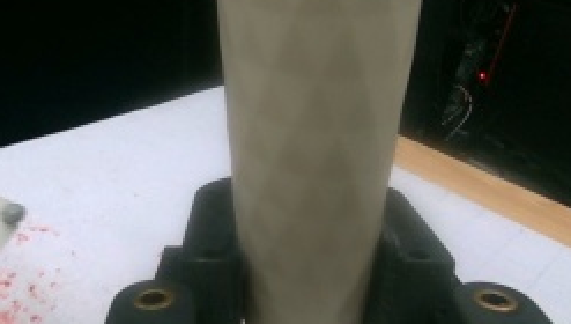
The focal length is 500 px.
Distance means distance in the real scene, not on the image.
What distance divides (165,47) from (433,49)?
860 mm

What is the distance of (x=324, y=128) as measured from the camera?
0.214 feet

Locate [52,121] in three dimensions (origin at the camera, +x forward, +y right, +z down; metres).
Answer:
(1.072, -0.508, -0.088)

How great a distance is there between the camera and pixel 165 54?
49.37 inches

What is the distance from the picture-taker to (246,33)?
6.2 centimetres

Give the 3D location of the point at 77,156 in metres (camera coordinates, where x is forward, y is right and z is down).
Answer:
(0.406, -0.172, -0.005)

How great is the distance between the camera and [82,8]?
3.411 ft

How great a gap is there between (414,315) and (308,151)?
0.032 meters

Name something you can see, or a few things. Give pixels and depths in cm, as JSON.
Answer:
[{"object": "cream cylindrical tube", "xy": [320, 102], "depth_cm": 6.3}]

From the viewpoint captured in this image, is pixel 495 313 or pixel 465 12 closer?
pixel 495 313

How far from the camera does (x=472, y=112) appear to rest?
190.4 centimetres

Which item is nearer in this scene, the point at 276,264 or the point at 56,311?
the point at 276,264

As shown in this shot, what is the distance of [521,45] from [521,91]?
0.505 ft

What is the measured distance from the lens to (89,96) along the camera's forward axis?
1.123 m

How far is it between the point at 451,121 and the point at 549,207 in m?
1.451

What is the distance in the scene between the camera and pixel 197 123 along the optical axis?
48.2 cm

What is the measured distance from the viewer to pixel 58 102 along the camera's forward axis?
107.0cm

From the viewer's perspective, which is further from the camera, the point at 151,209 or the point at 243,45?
the point at 151,209
